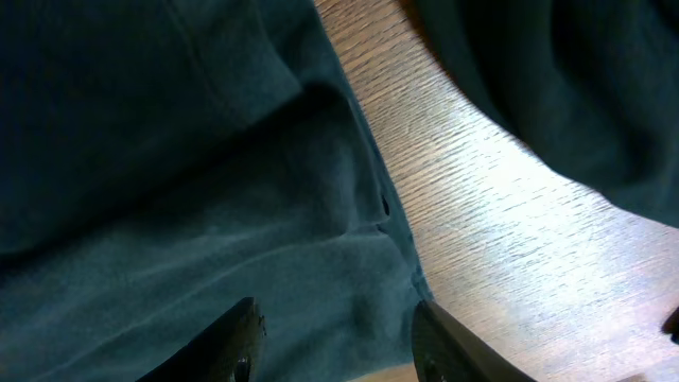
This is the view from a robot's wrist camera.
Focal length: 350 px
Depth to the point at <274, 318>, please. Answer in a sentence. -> The camera sees the point at <274, 318> at a depth of 16.0 centimetres.
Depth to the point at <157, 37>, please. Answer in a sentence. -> The camera sees the point at <157, 37> at a depth of 9.8 centimetres.
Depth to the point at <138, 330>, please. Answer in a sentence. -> The camera sees the point at <138, 330> at a depth of 15.3 centimetres.
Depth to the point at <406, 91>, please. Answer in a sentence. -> The camera sees the point at <406, 91> at a depth of 11.7 centimetres.
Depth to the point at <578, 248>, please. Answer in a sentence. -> The camera sees the point at <578, 248> at a depth of 16.2 centimetres.
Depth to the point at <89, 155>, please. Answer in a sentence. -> The camera sees the point at <89, 155> at a depth of 11.3 centimetres.
